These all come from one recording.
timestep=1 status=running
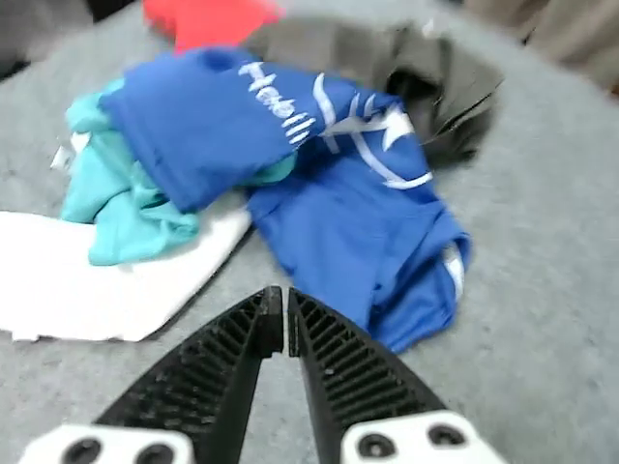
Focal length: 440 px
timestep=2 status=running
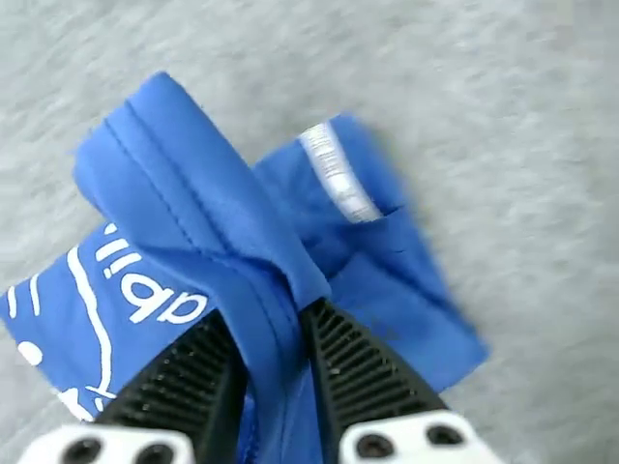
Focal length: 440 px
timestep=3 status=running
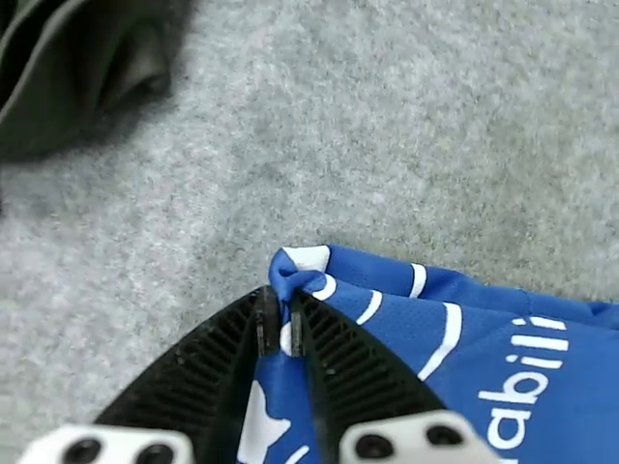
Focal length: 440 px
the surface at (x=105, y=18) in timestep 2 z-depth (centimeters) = 26.0
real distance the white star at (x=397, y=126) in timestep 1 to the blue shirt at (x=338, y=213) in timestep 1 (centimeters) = 8.0
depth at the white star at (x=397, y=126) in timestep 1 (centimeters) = 32.5
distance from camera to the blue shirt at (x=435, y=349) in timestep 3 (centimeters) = 14.2
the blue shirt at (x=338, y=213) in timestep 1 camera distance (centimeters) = 31.3
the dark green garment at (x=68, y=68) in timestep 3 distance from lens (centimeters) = 12.5
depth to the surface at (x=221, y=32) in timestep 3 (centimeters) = 16.3
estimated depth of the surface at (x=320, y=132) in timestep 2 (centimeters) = 21.2
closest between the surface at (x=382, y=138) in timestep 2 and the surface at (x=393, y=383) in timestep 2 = surface at (x=393, y=383) in timestep 2
